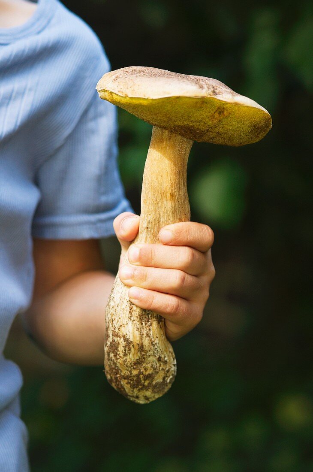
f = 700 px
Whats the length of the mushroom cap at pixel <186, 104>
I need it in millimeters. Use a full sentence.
The estimate for the length of the mushroom cap at pixel <186, 104> is 88 mm.
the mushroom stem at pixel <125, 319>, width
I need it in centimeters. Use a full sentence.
The breadth of the mushroom stem at pixel <125, 319> is about 3.5 cm.
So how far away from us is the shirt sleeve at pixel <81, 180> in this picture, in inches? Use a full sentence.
Along the camera's viewing axis, the shirt sleeve at pixel <81, 180> is 19.3 in out.
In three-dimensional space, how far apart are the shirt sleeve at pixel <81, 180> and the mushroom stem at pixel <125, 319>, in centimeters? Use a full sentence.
Going straight from the shirt sleeve at pixel <81, 180> to the mushroom stem at pixel <125, 319> covers 13.4 cm.
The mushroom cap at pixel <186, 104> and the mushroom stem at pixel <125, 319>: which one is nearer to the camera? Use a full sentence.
Comparing the mushroom cap at pixel <186, 104> and the mushroom stem at pixel <125, 319>, the smaller distance from the camera belongs to the mushroom cap.
